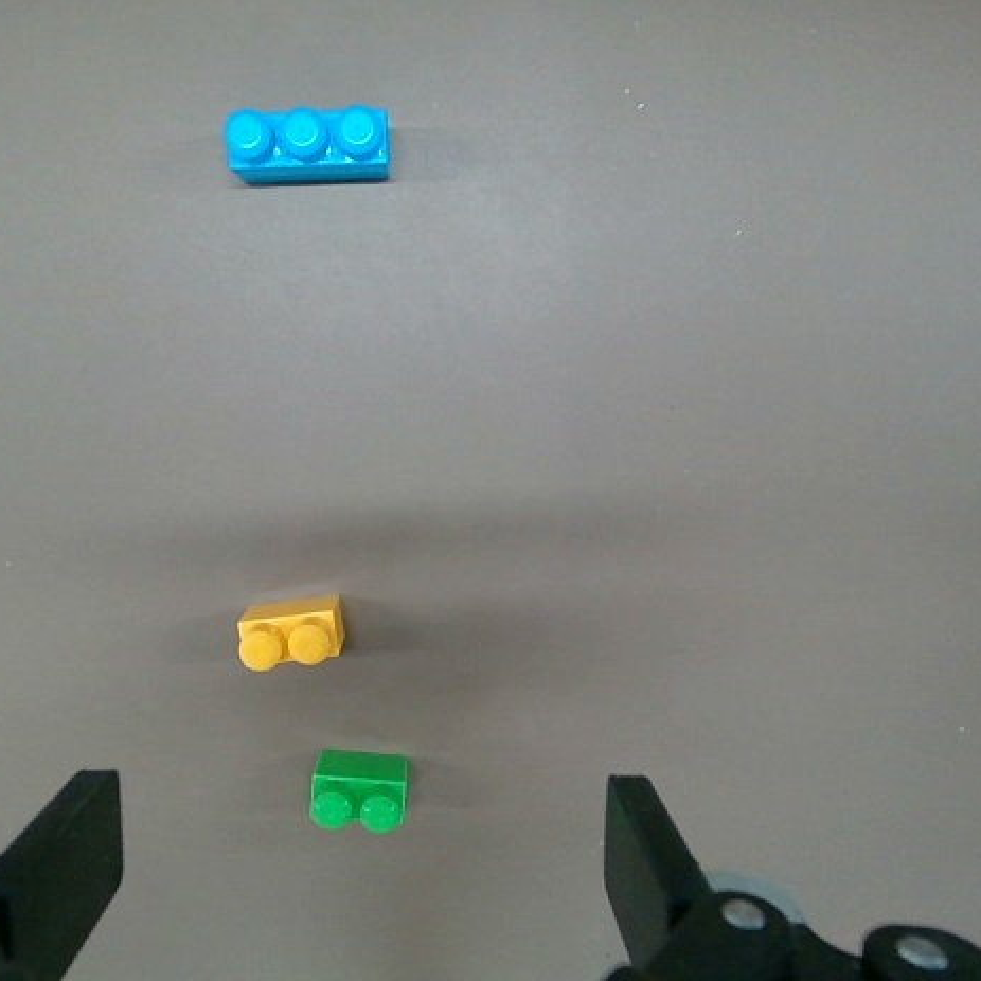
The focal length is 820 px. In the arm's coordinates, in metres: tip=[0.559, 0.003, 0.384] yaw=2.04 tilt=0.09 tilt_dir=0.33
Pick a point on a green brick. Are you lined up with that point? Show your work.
Green brick: pixel (354, 785)
Where the gripper would land: (412, 470)
Error right in the picture ≈ -0.041 m
Error up in the picture ≈ -0.202 m
Picture right, in the arm's axes = (cos(yaw), sin(yaw)) = (cos(2.04), sin(2.04)) = (-0.452, 0.892)
Picture up, in the arm's axes = (-sin(yaw), cos(yaw)) = (-0.892, -0.452)
Move = error right · picture right + error up · picture up = -0.041 · (-0.452, 0.892) + (-0.202) · (-0.892, -0.452) = (0.199, 0.055) m
New position = tip + move = (0.559, 0.003) + (0.199, 0.055) = (0.758, 0.058) m
Distance to move = √(0.199² + 0.055²) = 0.206 m
Lined up (within 0.02 m)? 0.206 ≥ 0.02, so no
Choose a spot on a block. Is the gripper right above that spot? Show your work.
Block: pixel (301, 145)
Where the gripper would land: (412, 470)
Error right in the picture ≈ -0.058 m
Error up in the picture ≈ 0.195 m
Picture right, in the arm's axes = (cos(yaw), sin(yaw)) = (cos(2.04), sin(2.04)) = (-0.452, 0.892)
Picture up, in the arm's axes = (-sin(yaw), cos(yaw)) = (-0.892, -0.452)
Move = error right · picture right + error up · picture up = -0.058 · (-0.452, 0.892) + 0.195 · (-0.892, -0.452) = (-0.148, -0.140) m
New position = tip + move = (0.559, 0.003) + (-0.148, -0.140) = (0.411, -0.137) m
Distance to move = √((-0.148)² + (-0.140)²) = 0.204 m
Lined up (within 0.02 m)? 0.204 ≥ 0.02, so no
